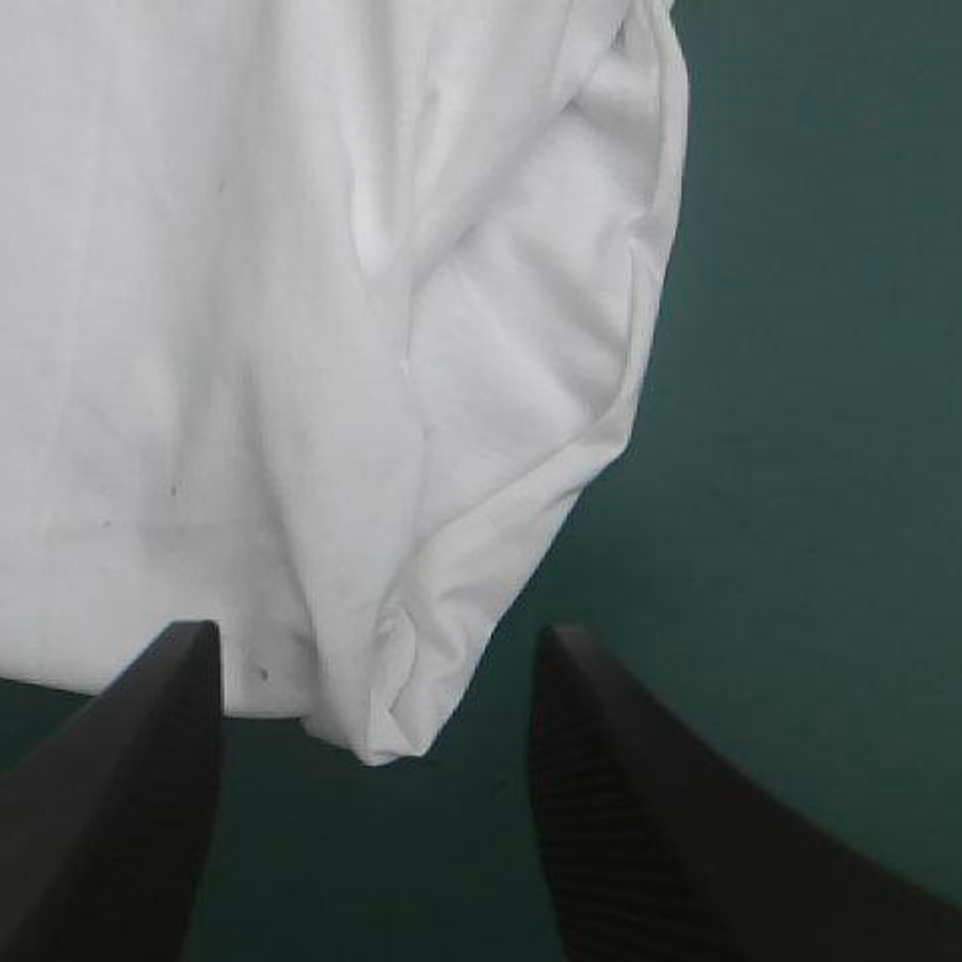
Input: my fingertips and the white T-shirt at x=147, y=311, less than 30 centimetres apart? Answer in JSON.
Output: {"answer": true}
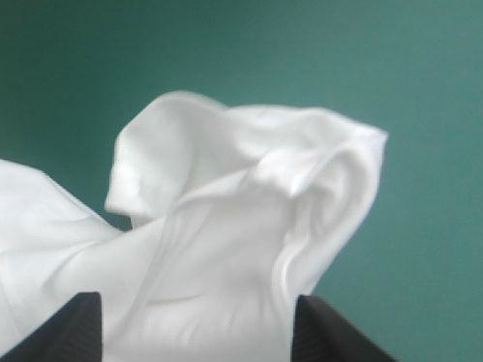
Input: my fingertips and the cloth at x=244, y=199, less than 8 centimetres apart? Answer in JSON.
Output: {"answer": false}
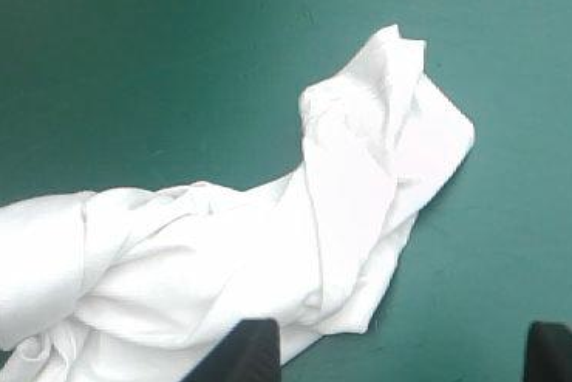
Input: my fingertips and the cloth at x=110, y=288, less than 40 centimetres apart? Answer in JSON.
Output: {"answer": true}
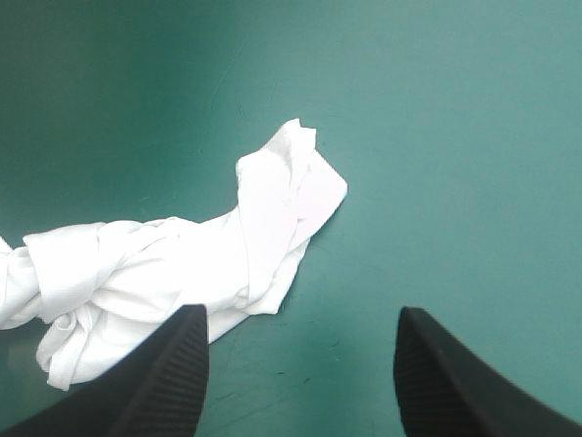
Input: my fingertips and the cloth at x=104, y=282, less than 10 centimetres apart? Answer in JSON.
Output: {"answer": false}
